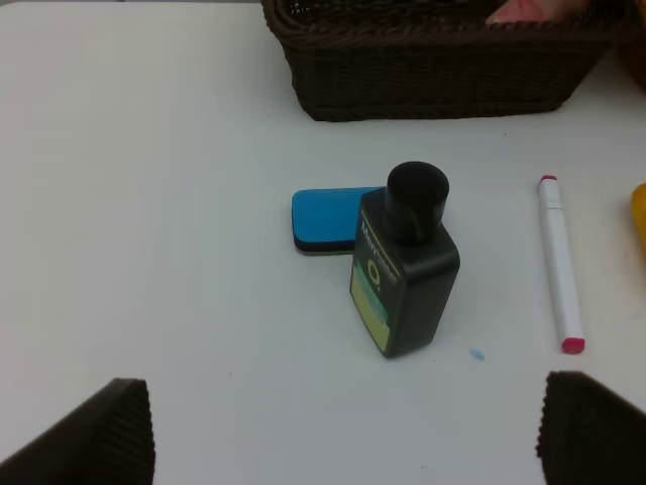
<question>Is the eraser at 328,218 less than 180 mm from the camera?</question>
<answer>no</answer>
<question>Guess how far the marker at 560,265 is from the lens. Roughly is fine.</question>
<answer>435 mm</answer>
<question>depth from camera for the pump bottle at 404,267
Roughly is fine.</question>
<answer>323 mm</answer>
<question>What's the depth of pixel 343,297 in this frame? Roughly is fine.</question>
<answer>427 mm</answer>
<question>More than 900 mm between the camera and pixel 341,324?</question>
<answer>no</answer>
<question>Which would the camera see as farther away: pixel 216,95 or pixel 581,279?</question>
<answer>pixel 216,95</answer>
